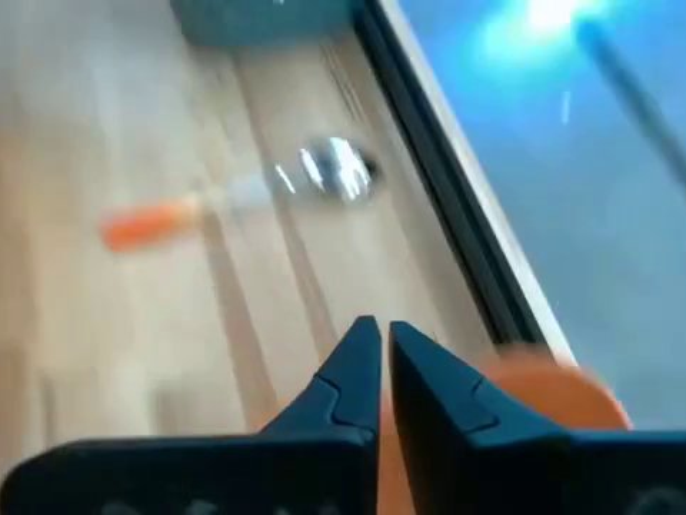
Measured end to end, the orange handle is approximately 52 millimetres.
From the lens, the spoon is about 294 millimetres away.
